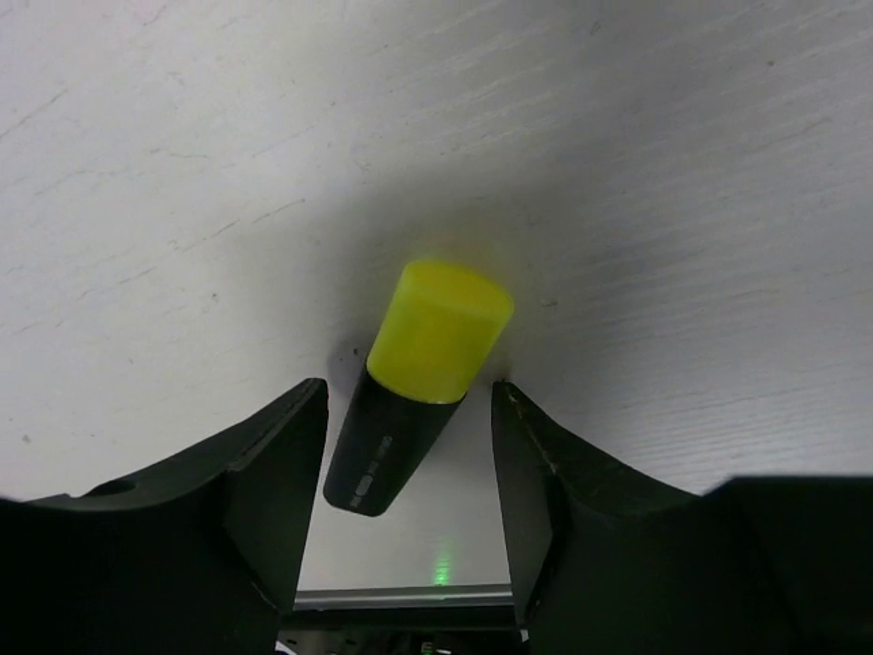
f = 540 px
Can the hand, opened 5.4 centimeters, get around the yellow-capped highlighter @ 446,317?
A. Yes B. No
A
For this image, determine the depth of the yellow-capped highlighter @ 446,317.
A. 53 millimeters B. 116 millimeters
B
